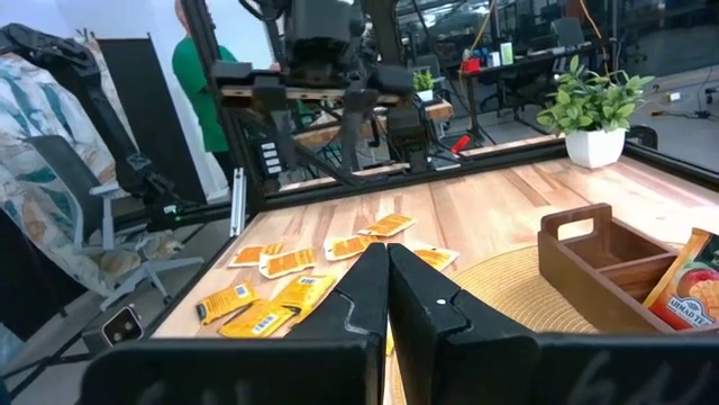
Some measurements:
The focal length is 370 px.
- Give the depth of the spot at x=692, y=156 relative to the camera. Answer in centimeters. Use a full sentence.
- From the lens, the spot at x=692, y=156 is about 250cm away.
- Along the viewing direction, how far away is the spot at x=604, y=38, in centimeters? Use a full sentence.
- The camera sees the spot at x=604, y=38 at a depth of 381cm.
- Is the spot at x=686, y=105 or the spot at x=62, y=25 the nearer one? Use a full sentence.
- Comparing how far the spot at x=686, y=105 and the spot at x=62, y=25 are from the camera, the nearer is the spot at x=62, y=25.
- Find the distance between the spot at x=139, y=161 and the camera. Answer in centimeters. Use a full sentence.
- In camera coordinates, the spot at x=139, y=161 has a depth of 82cm.
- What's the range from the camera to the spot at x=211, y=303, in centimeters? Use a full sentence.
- Measured from the camera, the spot at x=211, y=303 is 48cm away.
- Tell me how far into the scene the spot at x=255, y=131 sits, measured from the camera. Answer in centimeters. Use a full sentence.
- The depth at the spot at x=255, y=131 is 78cm.
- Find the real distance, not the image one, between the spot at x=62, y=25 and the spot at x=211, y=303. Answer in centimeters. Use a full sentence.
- Going straight from the spot at x=62, y=25 to the spot at x=211, y=303 covers 347cm.
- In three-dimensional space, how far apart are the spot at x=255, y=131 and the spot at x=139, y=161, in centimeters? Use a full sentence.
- Going straight from the spot at x=255, y=131 to the spot at x=139, y=161 covers 28cm.
